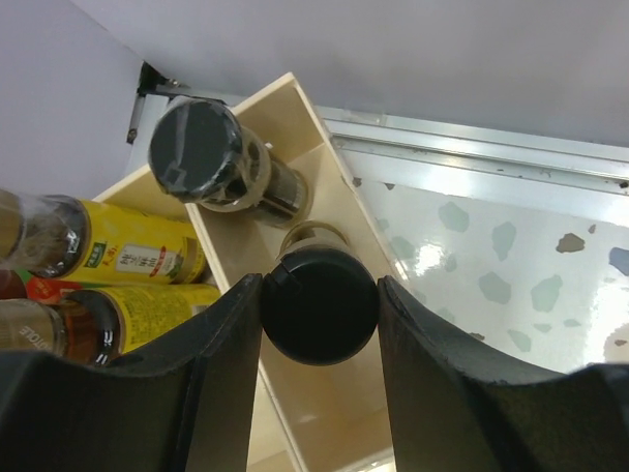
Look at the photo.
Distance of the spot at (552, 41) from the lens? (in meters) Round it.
Close to 0.17 m.

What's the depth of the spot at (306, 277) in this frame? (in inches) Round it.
Its depth is about 5 in.

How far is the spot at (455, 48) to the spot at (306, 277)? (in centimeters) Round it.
14 cm

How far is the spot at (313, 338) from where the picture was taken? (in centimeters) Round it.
Somewhere near 13 cm.

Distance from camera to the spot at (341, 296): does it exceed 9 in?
no

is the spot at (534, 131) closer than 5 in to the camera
no

